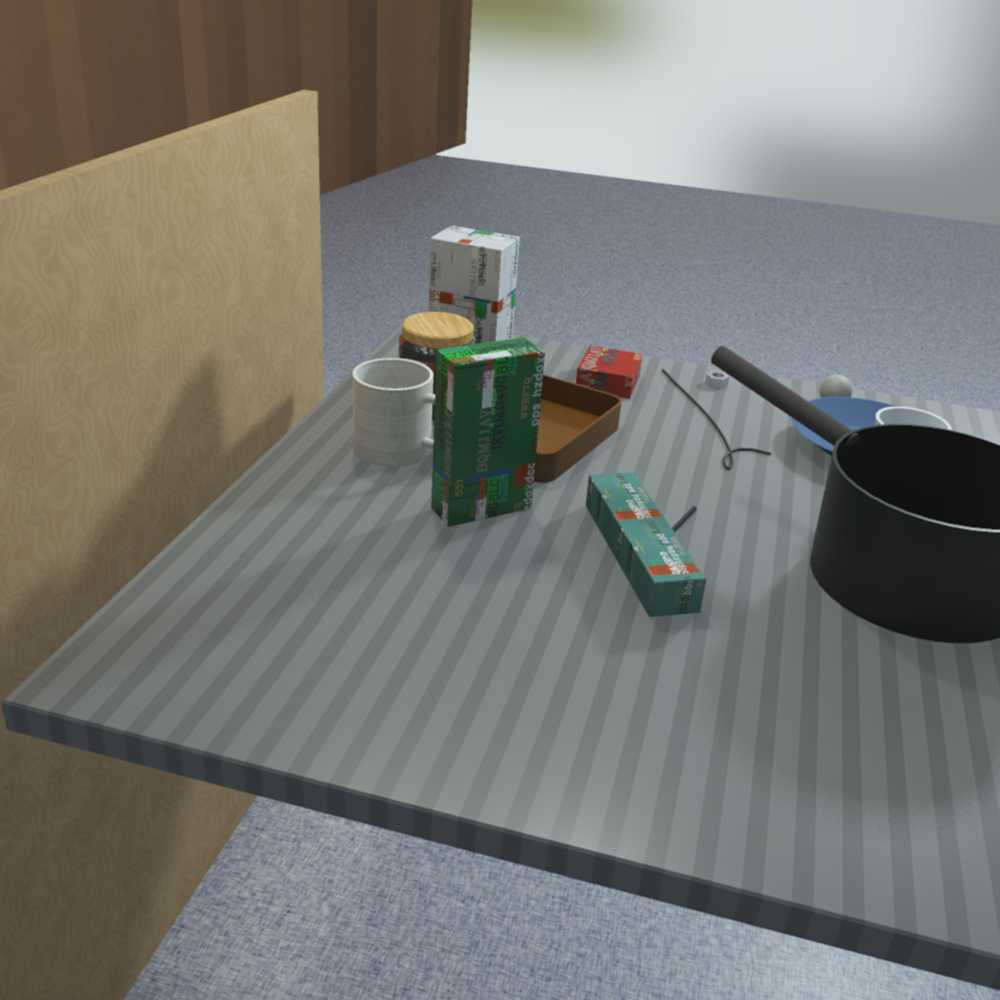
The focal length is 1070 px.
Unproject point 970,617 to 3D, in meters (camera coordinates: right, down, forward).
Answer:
(0.399, 0.100, 0.907)

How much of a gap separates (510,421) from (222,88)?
3.584m

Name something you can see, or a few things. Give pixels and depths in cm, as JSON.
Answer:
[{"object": "ball", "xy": [836, 387], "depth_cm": 132.0}]

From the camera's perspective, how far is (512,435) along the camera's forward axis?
1.020 metres

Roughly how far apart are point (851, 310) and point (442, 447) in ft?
10.689

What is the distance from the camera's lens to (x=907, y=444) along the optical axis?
1041 millimetres

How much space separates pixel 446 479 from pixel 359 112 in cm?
438.1

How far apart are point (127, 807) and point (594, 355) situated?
0.797m

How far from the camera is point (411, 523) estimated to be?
1.038m

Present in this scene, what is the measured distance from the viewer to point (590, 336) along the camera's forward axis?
3516 mm

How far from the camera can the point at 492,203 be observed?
16.139 ft

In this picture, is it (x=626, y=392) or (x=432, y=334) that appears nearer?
(x=432, y=334)

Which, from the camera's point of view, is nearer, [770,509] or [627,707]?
[627,707]

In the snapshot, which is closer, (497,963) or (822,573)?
(822,573)

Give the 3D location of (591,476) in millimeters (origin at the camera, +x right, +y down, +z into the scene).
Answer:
(91, -23, 1067)

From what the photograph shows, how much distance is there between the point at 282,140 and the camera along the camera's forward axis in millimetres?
1350

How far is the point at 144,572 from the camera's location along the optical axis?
939 mm

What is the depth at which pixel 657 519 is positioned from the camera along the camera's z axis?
1.001m
